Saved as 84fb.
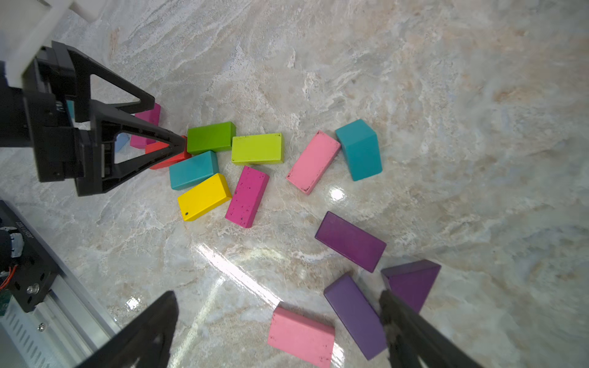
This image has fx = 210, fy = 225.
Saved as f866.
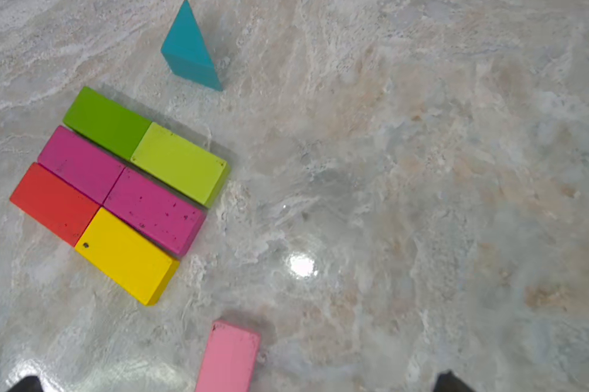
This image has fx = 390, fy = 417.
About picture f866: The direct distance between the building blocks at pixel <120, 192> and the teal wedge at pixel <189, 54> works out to 10 cm.
